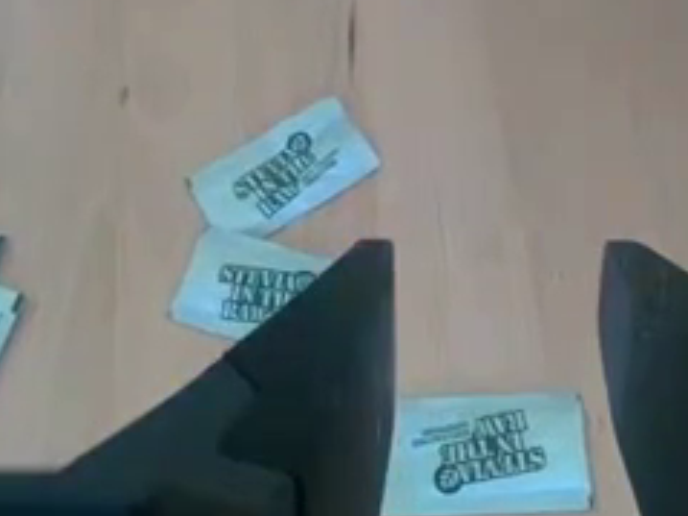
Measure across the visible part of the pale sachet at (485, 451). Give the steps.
Physical size ≈ 3.4 cm
Endpoints: (483, 395), (488, 513)
Size in the image = sqrt((488 - 483)^2 + (513 - 395)^2) = 118 px
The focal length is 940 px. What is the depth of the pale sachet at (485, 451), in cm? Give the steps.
Distance = focal length * physical size / size in the image = 940 * 3.4 / 118 = 27.1 cm
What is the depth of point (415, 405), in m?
0.295
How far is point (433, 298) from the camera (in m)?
0.310
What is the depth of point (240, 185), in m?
0.334
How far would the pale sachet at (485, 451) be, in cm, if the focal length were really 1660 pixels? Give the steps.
Distance = focal length * physical size / size in the image = 1660 * 3.4 / 118 = 47.8 cm
